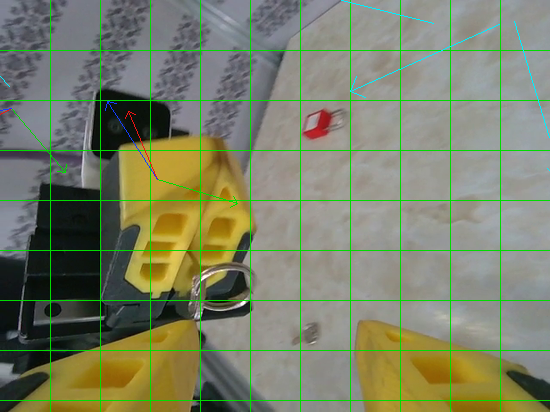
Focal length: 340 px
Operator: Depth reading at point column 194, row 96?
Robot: about 791 mm
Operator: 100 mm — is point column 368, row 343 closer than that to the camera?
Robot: yes
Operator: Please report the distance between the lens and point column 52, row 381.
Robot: about 61 mm
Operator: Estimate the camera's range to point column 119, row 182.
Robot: about 116 mm
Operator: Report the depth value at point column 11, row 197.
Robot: about 618 mm
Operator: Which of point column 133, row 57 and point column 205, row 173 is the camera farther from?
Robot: point column 133, row 57
